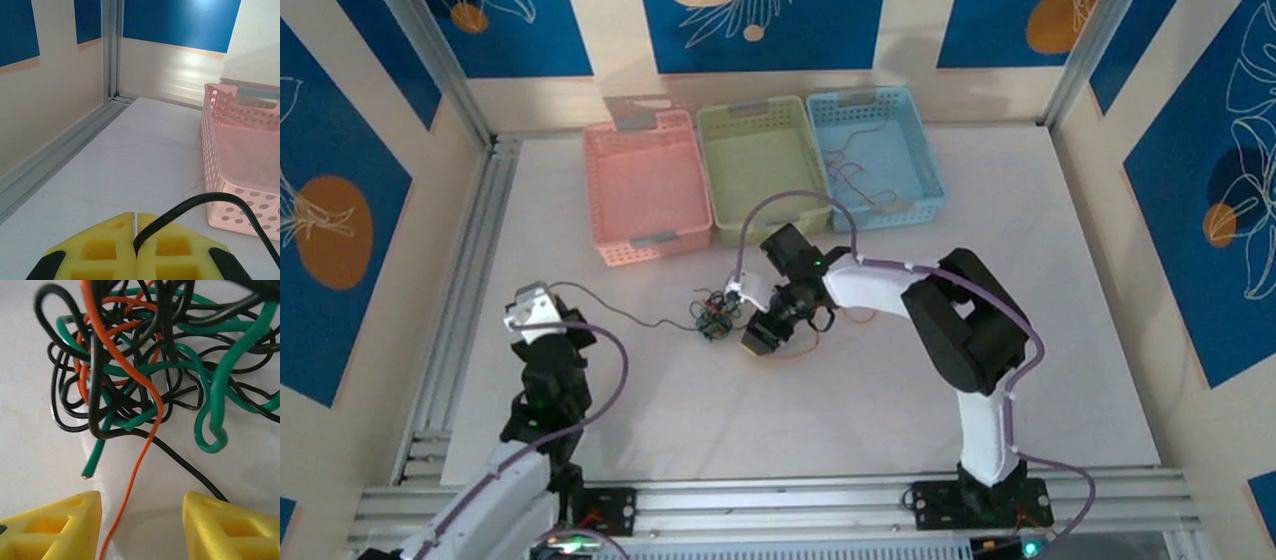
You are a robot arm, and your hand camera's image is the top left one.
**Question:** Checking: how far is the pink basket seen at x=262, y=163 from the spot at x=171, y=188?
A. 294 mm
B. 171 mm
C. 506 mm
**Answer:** B. 171 mm

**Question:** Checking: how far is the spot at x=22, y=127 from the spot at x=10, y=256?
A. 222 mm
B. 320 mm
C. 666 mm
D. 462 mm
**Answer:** A. 222 mm

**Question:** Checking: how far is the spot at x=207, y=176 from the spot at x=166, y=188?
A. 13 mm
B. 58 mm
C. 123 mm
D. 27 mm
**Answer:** B. 58 mm

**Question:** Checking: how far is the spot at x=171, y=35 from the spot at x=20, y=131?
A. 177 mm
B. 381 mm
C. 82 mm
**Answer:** B. 381 mm

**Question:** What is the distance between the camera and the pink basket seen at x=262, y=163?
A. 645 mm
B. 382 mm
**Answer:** B. 382 mm

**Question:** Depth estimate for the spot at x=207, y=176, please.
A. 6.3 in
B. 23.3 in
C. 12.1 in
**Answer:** C. 12.1 in

